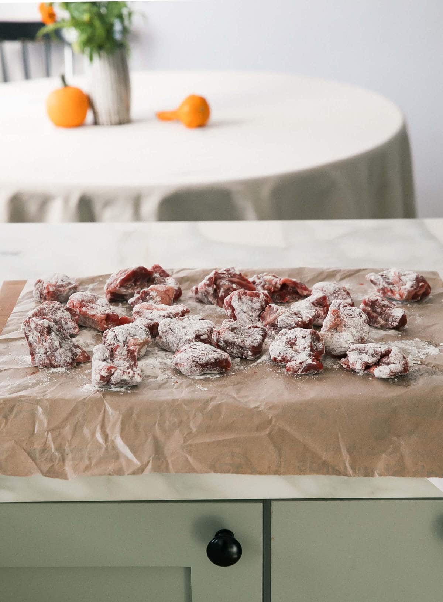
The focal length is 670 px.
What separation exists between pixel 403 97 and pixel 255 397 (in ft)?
12.4

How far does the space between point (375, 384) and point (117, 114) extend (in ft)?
5.43

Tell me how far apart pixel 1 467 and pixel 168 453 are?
179mm

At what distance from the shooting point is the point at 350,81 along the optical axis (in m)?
4.10

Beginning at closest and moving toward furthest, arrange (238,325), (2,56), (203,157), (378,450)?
(378,450) < (238,325) < (203,157) < (2,56)

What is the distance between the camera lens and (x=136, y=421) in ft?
2.34

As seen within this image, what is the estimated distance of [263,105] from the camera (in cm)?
242

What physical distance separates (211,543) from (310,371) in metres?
0.22

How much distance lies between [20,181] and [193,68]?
9.33ft

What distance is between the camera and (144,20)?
3984 millimetres

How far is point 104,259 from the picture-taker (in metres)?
1.22

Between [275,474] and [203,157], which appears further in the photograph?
[203,157]

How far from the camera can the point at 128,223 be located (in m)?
1.38

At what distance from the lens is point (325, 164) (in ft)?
5.74

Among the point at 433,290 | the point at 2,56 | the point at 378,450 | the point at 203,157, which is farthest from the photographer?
the point at 2,56

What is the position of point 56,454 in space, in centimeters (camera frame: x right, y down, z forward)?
(-18, 16, 71)

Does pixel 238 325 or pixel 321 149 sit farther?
pixel 321 149

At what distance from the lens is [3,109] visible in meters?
2.44

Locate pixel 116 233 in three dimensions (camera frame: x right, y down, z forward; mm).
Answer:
(-211, -135, 1333)

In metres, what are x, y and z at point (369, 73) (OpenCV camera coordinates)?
(0.90, -1.39, 4.06)

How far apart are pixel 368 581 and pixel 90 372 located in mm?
405

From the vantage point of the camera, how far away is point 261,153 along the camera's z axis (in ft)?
6.07

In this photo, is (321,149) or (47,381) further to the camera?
(321,149)
